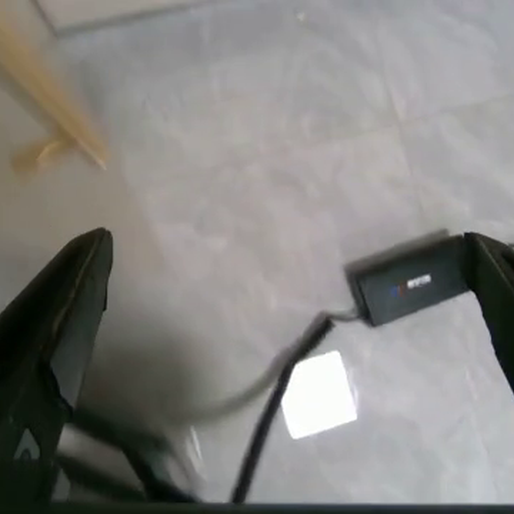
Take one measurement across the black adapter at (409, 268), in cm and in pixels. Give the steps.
Actual span ≈ 10.9 cm
Opposite edges: (401, 246), (424, 307)
Apparent span = sqrt((424 - 401)^2 + (307 - 246)^2) = 65 px
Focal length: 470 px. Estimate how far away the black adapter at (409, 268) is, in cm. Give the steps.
Distance from the camera = focal length * actual span / apparent span = 470 * 10.9 / 65 = 78.8 cm
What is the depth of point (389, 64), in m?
0.822
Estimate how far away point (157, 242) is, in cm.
76.8
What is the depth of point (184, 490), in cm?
78.3
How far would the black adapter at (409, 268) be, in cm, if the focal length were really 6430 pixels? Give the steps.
Distance from the camera = focal length * actual span / apparent span = 6430 * 10.9 / 65 = 1078.3 cm
